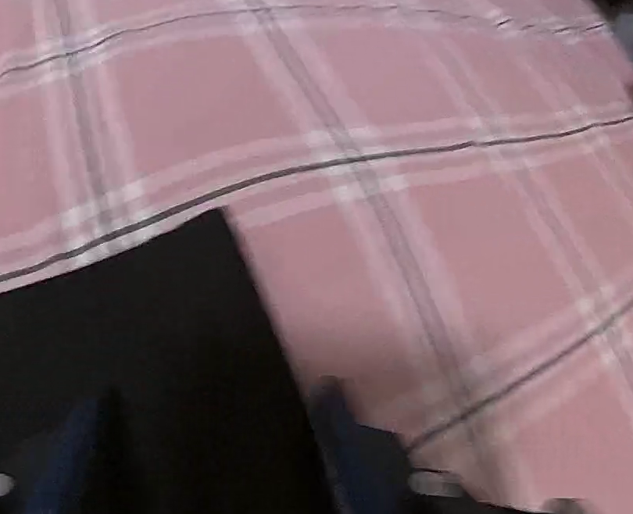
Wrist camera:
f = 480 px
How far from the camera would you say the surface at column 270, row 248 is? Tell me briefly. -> It's roughly 0.117 m from the lens.
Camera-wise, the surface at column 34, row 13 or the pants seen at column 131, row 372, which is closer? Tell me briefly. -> Going with the pants seen at column 131, row 372.
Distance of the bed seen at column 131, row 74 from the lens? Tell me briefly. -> The camera is 0.141 m from the bed seen at column 131, row 74.
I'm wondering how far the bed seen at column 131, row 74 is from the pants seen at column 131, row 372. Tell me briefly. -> About 0.097 m, straight-line.
